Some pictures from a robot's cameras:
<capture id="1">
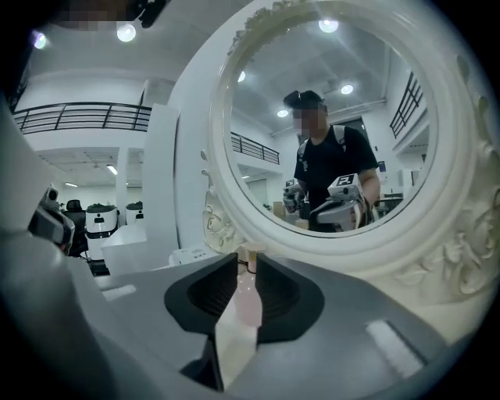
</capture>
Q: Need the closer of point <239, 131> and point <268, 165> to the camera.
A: point <239, 131>
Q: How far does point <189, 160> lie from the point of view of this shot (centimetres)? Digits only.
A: 57.8
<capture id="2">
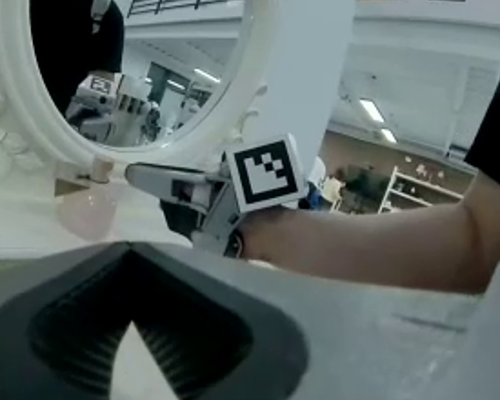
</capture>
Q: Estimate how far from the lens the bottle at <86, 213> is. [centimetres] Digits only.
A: 31.5
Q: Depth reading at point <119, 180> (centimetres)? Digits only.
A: 41.2
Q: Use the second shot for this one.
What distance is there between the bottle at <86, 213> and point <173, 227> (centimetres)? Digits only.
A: 11.4
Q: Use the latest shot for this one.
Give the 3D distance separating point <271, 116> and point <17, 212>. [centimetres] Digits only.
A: 60.2
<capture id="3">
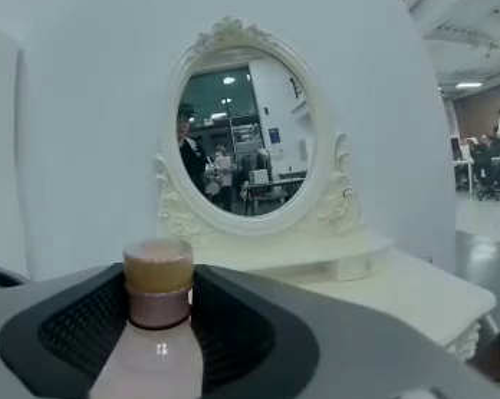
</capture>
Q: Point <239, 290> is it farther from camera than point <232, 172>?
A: no
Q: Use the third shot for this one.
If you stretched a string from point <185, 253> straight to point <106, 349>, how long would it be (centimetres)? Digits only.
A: 6.0
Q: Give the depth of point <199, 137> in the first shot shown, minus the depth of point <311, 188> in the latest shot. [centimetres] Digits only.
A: -24.2
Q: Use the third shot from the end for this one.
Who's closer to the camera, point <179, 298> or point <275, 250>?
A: point <179, 298>
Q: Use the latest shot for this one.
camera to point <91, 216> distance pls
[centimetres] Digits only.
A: 65.6
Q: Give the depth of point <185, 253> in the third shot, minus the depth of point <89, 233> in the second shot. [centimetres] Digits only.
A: -22.7
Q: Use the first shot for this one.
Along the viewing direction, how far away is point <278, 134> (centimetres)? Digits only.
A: 471.3
